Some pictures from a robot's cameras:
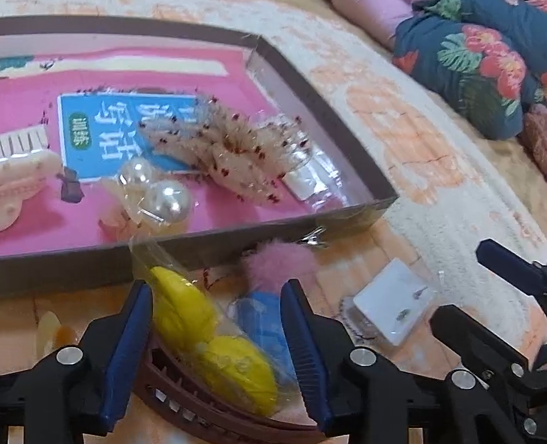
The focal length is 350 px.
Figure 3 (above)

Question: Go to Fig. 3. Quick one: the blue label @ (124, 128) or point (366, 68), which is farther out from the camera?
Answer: Point (366, 68)

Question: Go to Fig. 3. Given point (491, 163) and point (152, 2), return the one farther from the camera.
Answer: Point (491, 163)

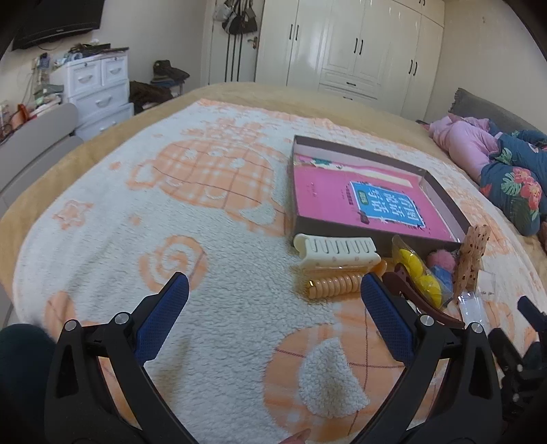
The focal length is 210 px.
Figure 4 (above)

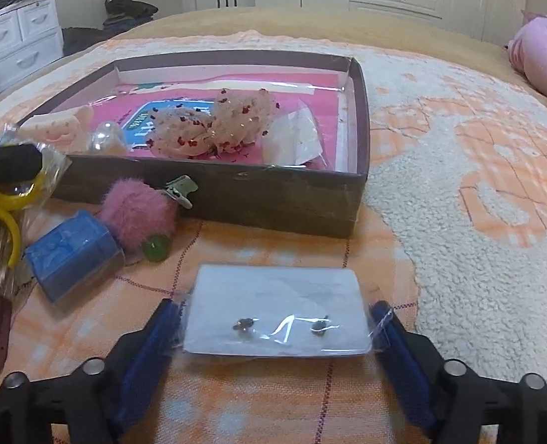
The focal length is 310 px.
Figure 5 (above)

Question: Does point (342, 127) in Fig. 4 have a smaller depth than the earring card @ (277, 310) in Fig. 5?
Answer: No

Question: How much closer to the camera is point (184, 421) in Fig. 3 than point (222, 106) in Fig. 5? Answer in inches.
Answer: 2.7 inches

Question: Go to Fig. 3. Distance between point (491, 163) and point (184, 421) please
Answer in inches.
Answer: About 23.9 inches

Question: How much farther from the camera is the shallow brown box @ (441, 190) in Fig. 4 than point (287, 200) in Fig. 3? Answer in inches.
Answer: 3.1 inches

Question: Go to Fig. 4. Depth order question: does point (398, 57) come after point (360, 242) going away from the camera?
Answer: Yes

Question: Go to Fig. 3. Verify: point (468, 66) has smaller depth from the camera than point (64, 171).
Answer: No

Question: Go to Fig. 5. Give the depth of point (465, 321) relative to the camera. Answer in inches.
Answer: About 4.2 inches

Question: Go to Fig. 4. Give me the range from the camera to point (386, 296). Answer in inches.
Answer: About 3.3 inches

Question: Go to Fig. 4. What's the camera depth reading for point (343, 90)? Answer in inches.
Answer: About 86.9 inches

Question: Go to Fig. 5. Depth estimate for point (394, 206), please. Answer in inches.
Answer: About 6.5 inches

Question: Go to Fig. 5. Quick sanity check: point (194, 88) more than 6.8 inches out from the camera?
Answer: Yes

